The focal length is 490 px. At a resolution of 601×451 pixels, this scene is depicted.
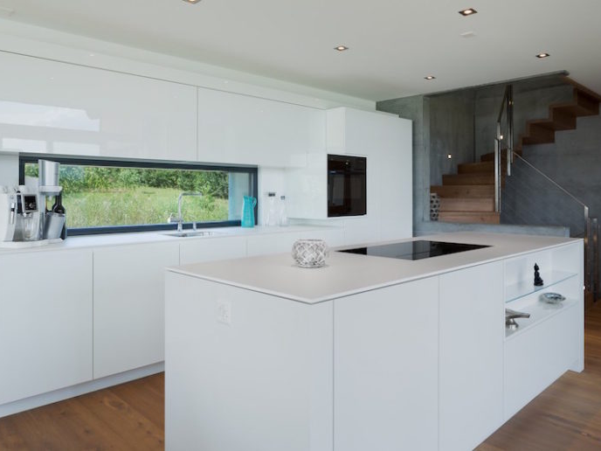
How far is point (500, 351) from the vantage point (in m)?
2.35

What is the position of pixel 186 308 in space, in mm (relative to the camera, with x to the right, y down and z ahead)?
(-453, 328, 1930)

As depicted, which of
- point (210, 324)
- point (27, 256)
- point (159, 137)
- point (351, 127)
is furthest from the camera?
point (351, 127)

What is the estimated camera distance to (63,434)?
2.46 metres

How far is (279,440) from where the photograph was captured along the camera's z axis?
5.05 feet

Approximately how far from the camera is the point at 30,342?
2.70m

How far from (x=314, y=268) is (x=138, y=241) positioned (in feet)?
5.05

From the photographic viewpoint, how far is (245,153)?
3.99 meters

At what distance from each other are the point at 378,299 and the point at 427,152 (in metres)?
4.01

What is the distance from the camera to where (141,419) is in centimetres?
262

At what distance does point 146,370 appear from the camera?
10.7 feet

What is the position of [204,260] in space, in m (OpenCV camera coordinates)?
(-0.68, 0.25, 3.47)

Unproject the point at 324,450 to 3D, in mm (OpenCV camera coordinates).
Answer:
(73, 685, 1478)

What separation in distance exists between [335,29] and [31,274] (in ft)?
7.71

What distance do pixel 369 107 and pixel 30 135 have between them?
366cm

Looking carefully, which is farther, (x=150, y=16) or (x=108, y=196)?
(x=108, y=196)

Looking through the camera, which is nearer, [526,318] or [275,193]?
[526,318]

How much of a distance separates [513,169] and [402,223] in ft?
7.76

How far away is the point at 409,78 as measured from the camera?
4468 mm

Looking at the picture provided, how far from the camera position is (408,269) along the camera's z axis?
2.01 metres

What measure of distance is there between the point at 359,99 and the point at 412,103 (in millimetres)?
582

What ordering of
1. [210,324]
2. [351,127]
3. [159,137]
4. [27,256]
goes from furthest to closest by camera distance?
[351,127] → [159,137] → [27,256] → [210,324]
